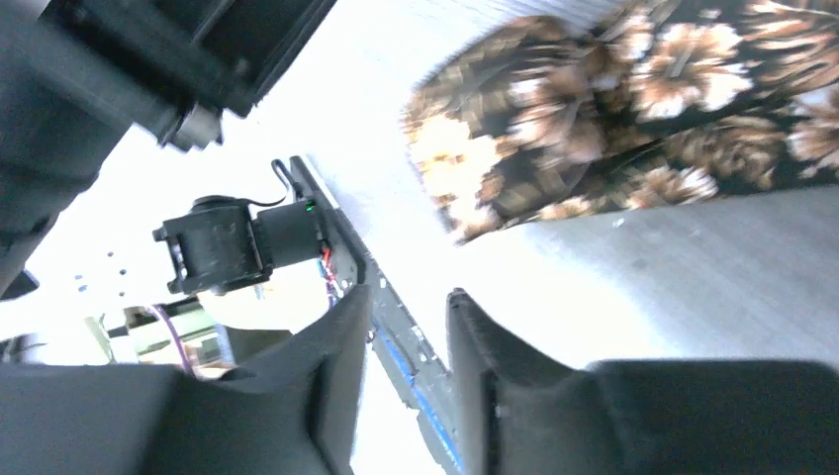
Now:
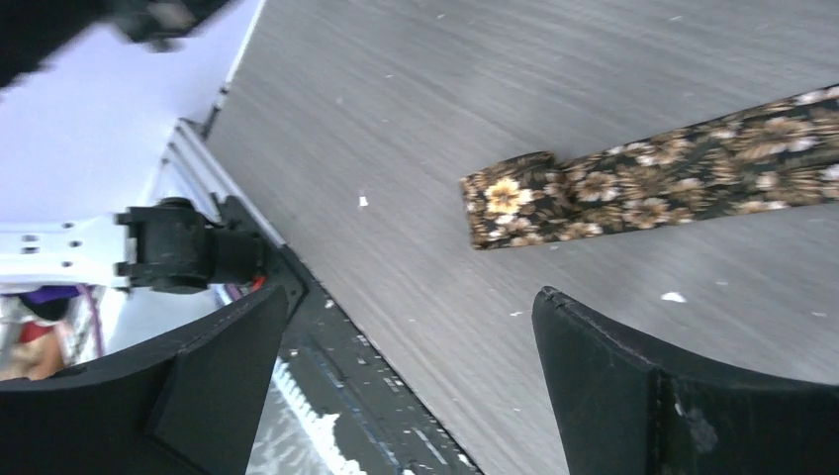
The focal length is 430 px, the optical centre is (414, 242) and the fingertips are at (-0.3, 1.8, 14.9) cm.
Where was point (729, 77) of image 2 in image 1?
out of view
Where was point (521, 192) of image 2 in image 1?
[474, 145]
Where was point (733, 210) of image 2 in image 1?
out of view
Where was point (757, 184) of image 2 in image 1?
out of view
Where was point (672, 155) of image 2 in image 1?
out of view
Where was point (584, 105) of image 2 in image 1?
out of view
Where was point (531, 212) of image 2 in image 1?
[498, 191]
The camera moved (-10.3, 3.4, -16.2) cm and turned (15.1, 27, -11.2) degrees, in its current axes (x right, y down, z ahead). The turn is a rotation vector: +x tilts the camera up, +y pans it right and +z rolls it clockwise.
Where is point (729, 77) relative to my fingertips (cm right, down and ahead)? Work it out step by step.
In image 1: out of view, so can't triangulate
Depth by eye ≈ 25.8 cm
Right of the camera ≈ 19.2 cm
Down from the camera ≈ -10.1 cm
From the fingertips = (right, down, depth) - fingertips = (19.2, -10.1, 25.8) - (-0.3, 1.8, 14.9) = (19.5, -11.9, 10.9) cm
Is that point where the fingertips would close? no
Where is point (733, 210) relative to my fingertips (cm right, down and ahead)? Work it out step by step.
In image 1: out of view, so can't triangulate
Depth by eye ≈ 24.6 cm
Right of the camera ≈ 18.5 cm
Down from the camera ≈ -1.9 cm
From the fingertips = (right, down, depth) - fingertips = (18.5, -1.9, 24.6) - (-0.3, 1.8, 14.9) = (18.8, -3.7, 9.7) cm
Is that point where the fingertips would close? no
